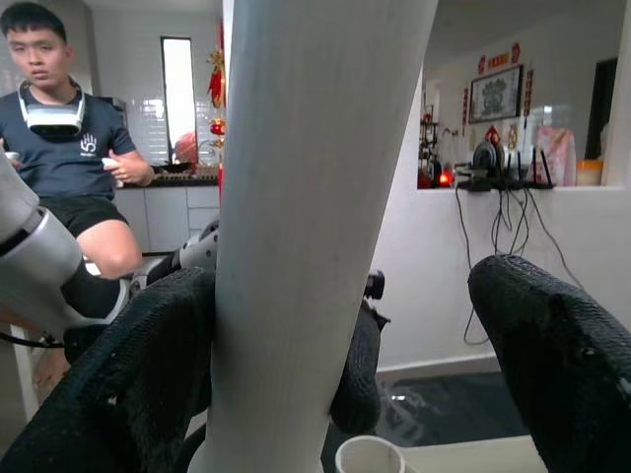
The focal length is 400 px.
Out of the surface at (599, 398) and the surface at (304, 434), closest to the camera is the surface at (599, 398).
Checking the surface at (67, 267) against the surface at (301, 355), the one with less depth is the surface at (301, 355).
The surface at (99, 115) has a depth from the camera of 44.5 inches.
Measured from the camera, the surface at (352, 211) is 2.9 inches away.
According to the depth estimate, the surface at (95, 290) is 12.5 inches from the camera.
